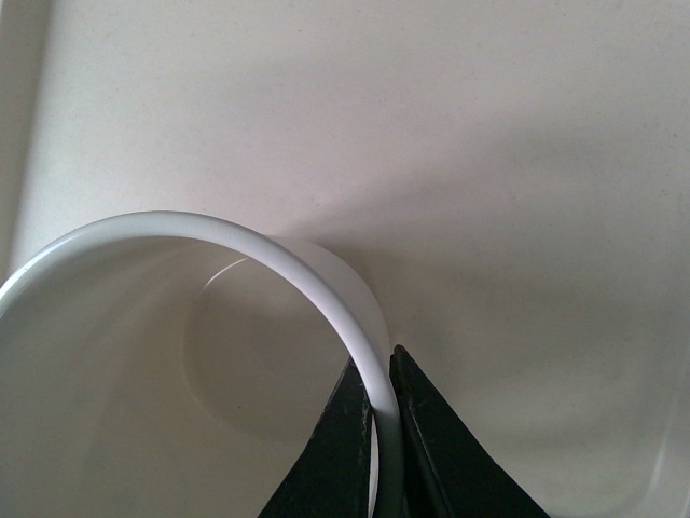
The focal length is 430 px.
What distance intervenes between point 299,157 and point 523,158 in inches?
3.40

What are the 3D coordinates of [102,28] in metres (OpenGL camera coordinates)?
(-0.105, 0.102, -0.185)

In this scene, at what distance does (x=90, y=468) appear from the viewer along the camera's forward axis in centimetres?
11.0

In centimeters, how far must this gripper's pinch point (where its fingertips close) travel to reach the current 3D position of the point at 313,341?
6.8

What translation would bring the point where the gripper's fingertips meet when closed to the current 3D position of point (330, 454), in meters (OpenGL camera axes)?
(-0.010, -0.007, 0.034)

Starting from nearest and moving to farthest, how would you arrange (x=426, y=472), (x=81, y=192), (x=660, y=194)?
(x=426, y=472)
(x=660, y=194)
(x=81, y=192)

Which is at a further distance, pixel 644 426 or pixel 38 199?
pixel 38 199

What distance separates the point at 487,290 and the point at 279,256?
108mm

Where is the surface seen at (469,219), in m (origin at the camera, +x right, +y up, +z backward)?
(0.047, 0.017, -0.163)

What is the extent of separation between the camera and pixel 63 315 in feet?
0.315

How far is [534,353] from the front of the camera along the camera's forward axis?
16.0cm

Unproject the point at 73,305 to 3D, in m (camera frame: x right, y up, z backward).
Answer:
(-0.062, -0.010, -0.097)

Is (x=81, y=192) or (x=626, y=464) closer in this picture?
(x=626, y=464)

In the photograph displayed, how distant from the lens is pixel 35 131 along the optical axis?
0.626 feet

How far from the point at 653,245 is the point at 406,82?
10.9 centimetres

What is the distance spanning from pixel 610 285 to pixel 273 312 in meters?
0.126

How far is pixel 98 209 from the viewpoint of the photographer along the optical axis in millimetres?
186

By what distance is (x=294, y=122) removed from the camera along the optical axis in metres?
0.172

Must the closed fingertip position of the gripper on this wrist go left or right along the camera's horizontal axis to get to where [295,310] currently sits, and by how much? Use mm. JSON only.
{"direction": "left", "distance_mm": 27}

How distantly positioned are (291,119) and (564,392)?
149mm

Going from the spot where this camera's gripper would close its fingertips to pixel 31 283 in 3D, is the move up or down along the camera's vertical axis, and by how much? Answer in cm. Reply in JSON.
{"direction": "up", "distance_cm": 1.9}

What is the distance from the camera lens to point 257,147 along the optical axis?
0.175 metres

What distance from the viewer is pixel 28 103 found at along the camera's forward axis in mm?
191

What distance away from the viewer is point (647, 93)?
0.505ft

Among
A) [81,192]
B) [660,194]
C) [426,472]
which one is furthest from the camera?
[81,192]

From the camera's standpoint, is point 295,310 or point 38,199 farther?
point 38,199

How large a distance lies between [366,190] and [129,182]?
102 mm
